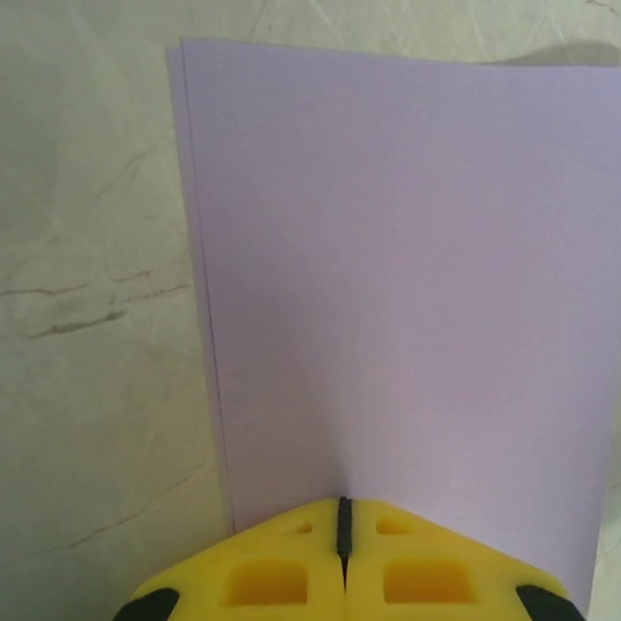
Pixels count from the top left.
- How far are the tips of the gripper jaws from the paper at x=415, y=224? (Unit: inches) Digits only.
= 2.1
